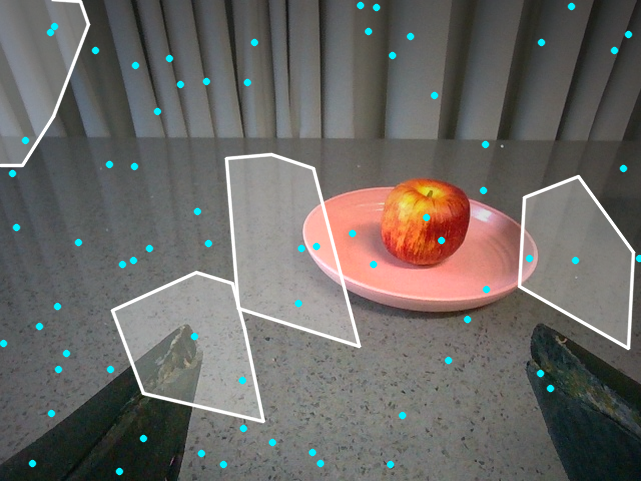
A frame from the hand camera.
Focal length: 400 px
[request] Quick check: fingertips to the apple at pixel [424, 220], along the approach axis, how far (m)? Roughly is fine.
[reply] 0.19
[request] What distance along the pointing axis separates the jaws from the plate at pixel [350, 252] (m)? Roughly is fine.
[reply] 0.23
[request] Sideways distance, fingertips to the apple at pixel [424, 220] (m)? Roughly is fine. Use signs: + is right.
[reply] 0.07
